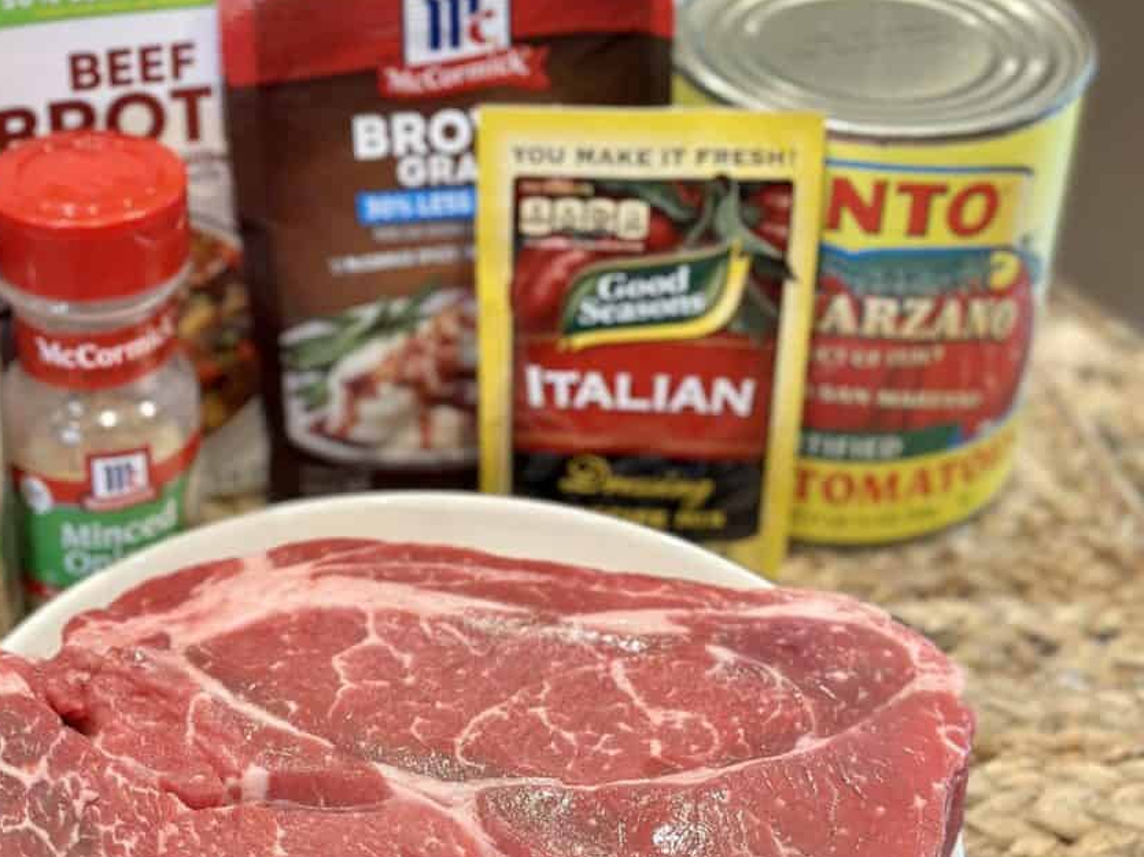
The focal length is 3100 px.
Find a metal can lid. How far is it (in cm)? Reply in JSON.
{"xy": [882, 37], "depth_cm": 74.7}
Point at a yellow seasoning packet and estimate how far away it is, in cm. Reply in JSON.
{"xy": [650, 313], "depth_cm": 72.5}
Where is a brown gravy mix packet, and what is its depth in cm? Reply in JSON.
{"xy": [401, 178], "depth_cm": 72.6}
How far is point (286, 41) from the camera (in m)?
0.708
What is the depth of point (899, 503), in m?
0.754
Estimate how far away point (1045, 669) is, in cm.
72.9
